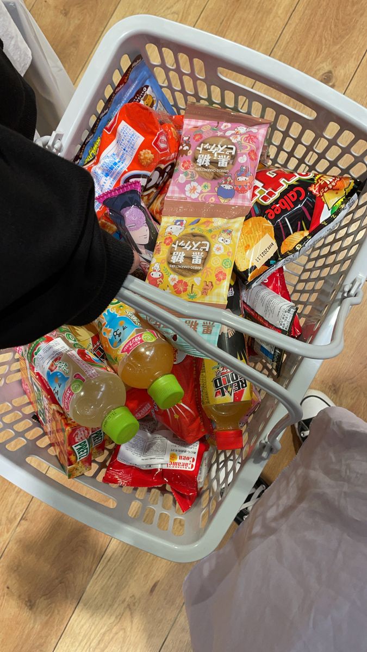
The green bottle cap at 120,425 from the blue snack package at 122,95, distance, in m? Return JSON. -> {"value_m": 0.376}
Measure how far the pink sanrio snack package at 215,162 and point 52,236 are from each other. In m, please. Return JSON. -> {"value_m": 0.297}
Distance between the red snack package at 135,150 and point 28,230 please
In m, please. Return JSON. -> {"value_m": 0.289}
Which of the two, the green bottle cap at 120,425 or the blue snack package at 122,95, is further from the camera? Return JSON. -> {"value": "blue snack package"}
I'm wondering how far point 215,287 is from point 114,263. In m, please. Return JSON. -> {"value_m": 0.177}
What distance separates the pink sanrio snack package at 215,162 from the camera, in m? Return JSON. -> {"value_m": 0.688}
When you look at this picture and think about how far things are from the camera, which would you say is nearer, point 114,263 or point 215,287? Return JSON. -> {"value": "point 114,263"}
